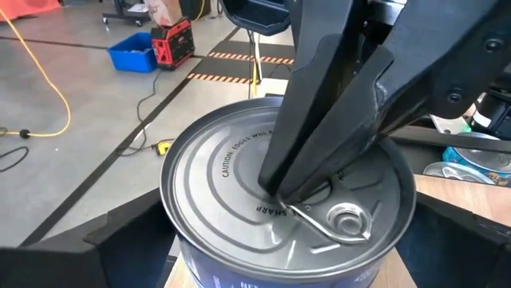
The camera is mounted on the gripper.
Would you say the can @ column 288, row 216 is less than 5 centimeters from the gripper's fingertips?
yes
